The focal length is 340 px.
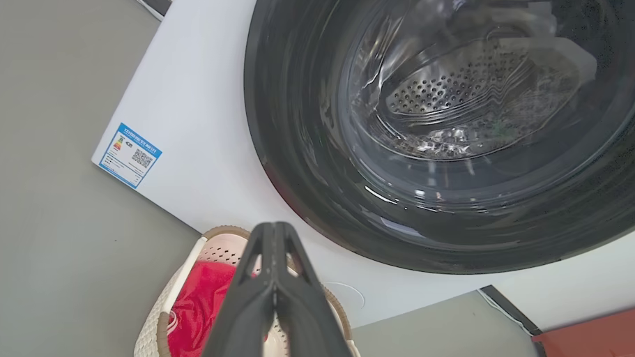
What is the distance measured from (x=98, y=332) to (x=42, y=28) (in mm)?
590

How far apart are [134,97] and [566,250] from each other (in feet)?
2.081

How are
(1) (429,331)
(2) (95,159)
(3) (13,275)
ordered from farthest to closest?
(1) (429,331)
(2) (95,159)
(3) (13,275)

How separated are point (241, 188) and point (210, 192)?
2.28 inches

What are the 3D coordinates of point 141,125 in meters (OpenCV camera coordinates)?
(-0.271, -0.083, 0.499)

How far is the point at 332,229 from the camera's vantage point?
0.506 m

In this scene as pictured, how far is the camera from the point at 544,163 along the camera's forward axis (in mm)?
470

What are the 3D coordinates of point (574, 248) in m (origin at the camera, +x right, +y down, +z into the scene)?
(0.338, 0.093, 0.471)

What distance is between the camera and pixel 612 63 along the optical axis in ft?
1.244

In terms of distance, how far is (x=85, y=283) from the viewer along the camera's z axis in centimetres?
43.5

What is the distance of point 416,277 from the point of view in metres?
0.600

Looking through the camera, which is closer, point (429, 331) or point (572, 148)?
point (572, 148)

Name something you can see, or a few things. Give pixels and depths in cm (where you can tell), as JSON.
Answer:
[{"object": "basket", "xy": [151, 353], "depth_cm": 35.0}, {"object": "red box", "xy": [629, 348]}]

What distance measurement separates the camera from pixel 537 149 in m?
0.468

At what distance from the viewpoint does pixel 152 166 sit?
54.1cm

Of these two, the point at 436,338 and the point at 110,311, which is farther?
the point at 436,338

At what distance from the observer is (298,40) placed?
0.386 m

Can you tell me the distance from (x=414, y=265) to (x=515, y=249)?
136 millimetres
